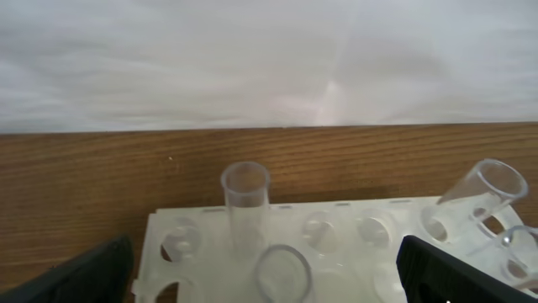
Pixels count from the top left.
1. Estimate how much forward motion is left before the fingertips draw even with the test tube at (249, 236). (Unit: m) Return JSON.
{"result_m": 0.021}
